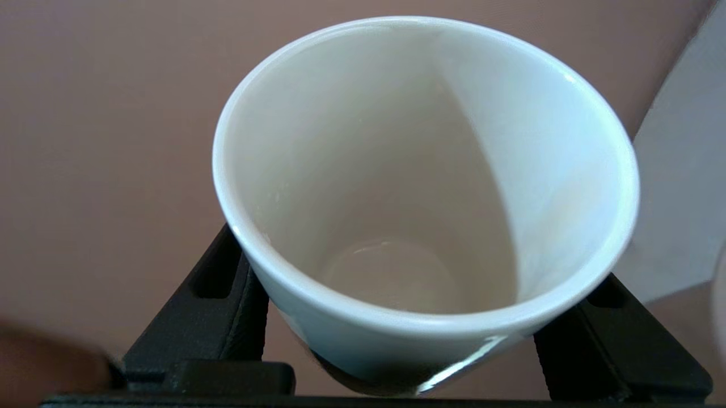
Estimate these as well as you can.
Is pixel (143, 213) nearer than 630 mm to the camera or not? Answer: yes
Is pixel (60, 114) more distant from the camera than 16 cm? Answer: yes
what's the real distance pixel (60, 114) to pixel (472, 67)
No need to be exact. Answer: The distance is about 34 cm.
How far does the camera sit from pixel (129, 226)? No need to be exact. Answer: Maybe 33 cm.
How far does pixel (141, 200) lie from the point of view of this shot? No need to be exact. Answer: It's roughly 32 cm from the lens.
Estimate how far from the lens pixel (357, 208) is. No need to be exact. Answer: Around 13 cm.
